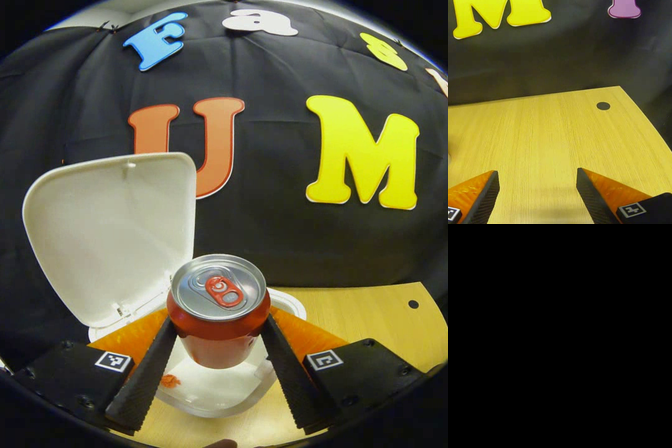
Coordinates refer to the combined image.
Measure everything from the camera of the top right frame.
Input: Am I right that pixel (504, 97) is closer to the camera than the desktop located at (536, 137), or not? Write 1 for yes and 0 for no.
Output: 0
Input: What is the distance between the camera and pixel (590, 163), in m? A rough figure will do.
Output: 0.42 meters
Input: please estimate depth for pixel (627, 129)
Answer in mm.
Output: 514 millimeters
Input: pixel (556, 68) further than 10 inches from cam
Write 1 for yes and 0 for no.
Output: 1
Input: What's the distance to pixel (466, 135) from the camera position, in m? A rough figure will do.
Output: 0.52 meters
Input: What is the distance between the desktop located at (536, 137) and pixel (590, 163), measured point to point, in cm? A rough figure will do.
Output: 20 centimeters
